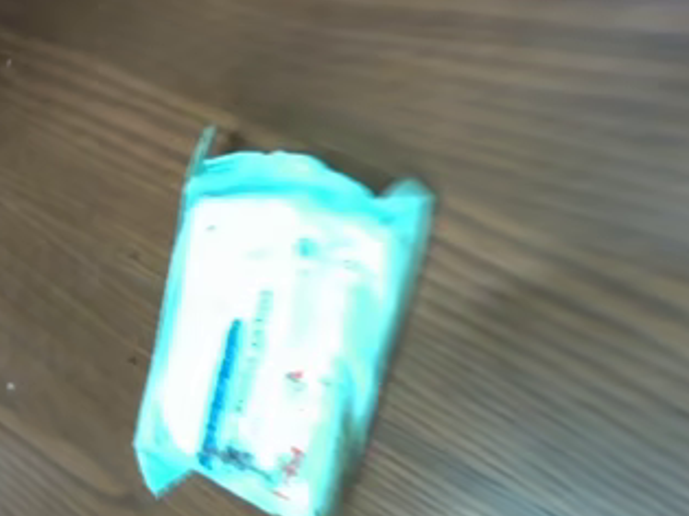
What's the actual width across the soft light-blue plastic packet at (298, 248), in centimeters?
7.0 centimeters.
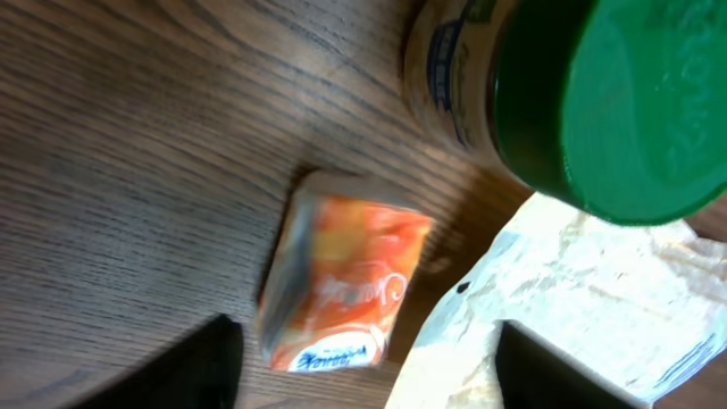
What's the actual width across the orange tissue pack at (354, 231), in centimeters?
5.0 centimeters.
